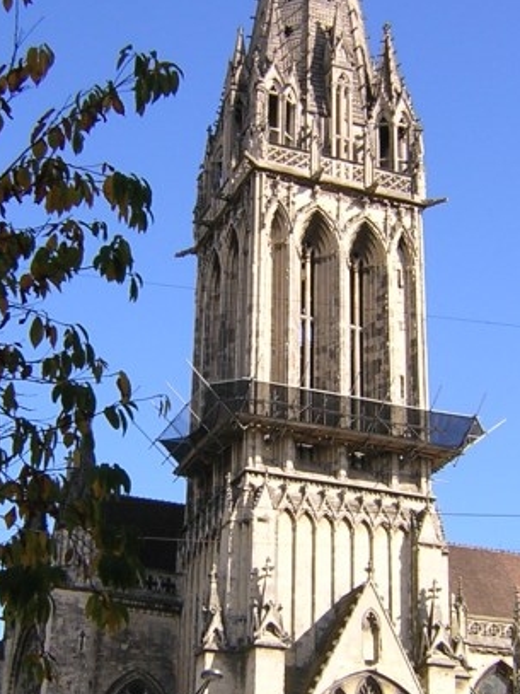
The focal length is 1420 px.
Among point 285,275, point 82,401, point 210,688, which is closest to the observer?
point 82,401

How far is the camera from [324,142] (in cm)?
4700

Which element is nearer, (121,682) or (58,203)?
(58,203)

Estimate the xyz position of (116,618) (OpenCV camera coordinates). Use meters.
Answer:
(-0.85, 1.60, 8.36)

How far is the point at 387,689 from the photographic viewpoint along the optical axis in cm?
3723

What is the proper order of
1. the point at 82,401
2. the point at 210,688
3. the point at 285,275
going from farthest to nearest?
1. the point at 285,275
2. the point at 210,688
3. the point at 82,401

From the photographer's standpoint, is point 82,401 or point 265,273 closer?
point 82,401

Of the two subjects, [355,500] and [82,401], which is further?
[355,500]

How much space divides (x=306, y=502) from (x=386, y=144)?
46.3 feet

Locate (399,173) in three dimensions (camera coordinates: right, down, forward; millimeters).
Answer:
(4618, -5728, 47362)

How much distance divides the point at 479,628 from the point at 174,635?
11121 millimetres

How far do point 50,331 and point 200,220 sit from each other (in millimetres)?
41026

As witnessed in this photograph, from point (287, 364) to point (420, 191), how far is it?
27.7ft

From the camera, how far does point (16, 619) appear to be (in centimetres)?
755

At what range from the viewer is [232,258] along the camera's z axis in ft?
153

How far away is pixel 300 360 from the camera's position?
43.3 meters

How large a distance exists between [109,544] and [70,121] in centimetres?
275

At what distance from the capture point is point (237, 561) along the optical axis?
1539 inches

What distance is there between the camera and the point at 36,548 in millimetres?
7877

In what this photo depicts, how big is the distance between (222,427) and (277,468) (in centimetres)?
207

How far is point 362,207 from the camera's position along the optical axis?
46000 mm

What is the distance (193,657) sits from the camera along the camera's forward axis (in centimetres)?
4146

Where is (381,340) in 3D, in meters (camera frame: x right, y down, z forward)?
(3.75, -0.21, 44.18)
